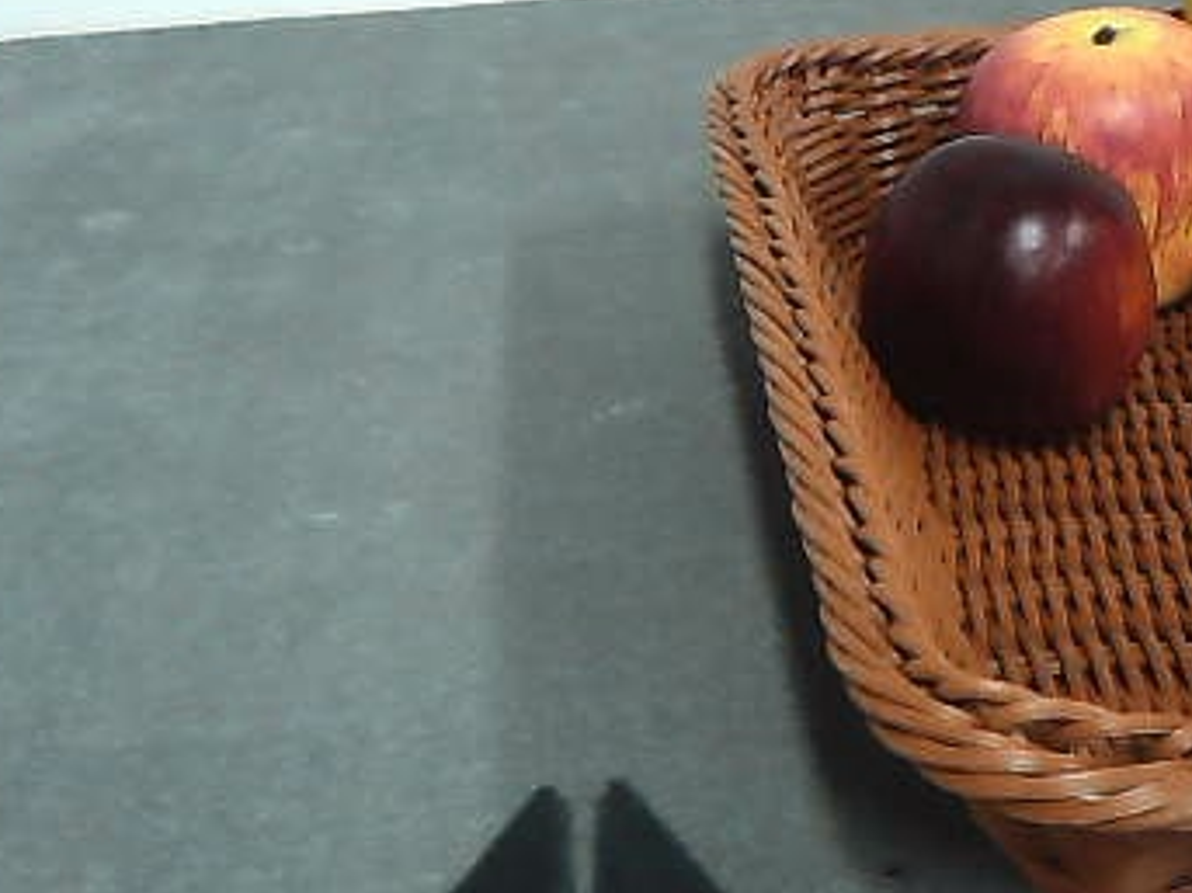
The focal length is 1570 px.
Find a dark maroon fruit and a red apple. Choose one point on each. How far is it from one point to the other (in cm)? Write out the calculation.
Dark maroon fruit: pixel (1013, 262), depth ≈ 32.7 cm
Red apple: pixel (1120, 85), depth ≈ 36.7 cm
Offset in the image plane ≈ 5.8 cm
Depth offset = 36.7 - 32.7 = 4.0 cm
Straight-line distance = √(offset in the image plane² + depth offset²) = √(5.8² + 4.0²) = 7.0 cm
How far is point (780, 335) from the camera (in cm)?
30.6
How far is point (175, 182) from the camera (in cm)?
55.3
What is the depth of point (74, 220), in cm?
52.7
